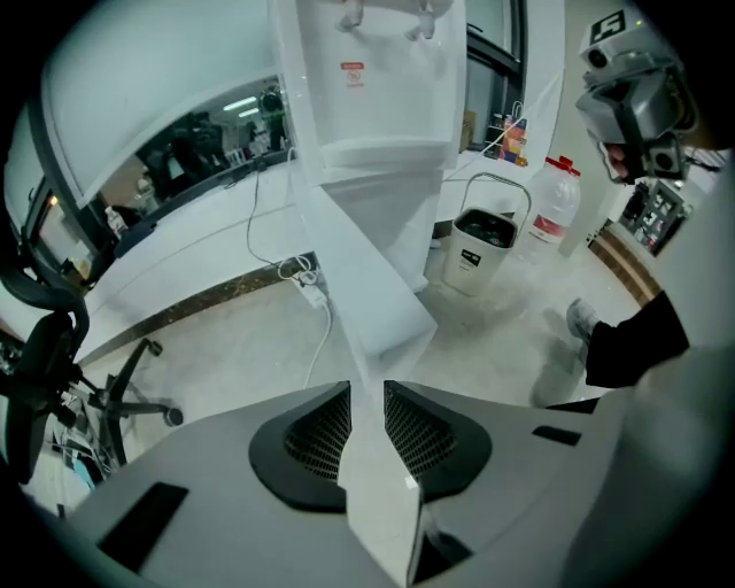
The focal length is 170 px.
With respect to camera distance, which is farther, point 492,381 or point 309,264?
point 309,264

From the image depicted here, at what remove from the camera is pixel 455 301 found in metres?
0.57

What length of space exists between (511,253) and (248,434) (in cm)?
105.5

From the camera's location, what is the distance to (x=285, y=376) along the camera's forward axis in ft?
1.44

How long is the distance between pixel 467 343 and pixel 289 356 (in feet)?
1.76

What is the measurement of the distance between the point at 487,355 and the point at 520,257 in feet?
1.97

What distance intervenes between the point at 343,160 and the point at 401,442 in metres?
0.32

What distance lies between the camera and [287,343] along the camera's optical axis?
1.647 ft

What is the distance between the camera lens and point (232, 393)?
401 mm

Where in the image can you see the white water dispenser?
(379,93)

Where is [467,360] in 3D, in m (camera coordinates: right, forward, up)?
(0.293, 0.442, -0.193)

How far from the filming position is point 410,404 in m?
0.08

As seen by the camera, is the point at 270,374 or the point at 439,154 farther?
the point at 270,374

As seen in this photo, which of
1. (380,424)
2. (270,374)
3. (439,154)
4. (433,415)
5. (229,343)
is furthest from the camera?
(229,343)

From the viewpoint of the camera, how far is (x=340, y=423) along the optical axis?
93 mm

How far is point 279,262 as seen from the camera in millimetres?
617

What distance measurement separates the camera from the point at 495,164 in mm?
619

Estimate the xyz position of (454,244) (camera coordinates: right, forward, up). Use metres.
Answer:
(0.271, 0.493, 0.154)
